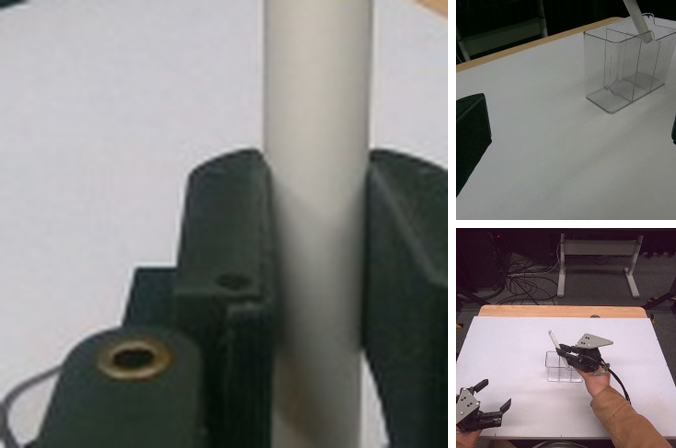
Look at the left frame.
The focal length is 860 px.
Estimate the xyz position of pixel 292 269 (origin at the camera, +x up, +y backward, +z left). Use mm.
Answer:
(-5, -98, -8)

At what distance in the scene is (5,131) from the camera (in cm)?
39.9

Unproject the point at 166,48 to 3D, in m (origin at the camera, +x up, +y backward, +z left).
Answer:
(0.095, -0.456, 0.031)

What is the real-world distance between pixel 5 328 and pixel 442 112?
0.224 metres

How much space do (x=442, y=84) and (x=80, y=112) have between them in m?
0.178

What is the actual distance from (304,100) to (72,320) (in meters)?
0.230

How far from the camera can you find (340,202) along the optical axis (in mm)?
95

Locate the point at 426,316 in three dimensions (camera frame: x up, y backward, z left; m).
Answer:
(-0.008, -0.075, -0.018)

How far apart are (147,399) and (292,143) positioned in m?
0.038

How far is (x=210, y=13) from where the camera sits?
0.488 m

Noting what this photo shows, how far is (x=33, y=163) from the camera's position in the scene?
37.9cm

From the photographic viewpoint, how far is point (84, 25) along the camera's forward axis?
0.479 m

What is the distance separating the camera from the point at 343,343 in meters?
0.099

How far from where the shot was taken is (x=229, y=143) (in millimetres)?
389

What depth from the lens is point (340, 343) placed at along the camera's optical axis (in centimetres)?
9.9

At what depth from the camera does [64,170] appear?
37.3 cm
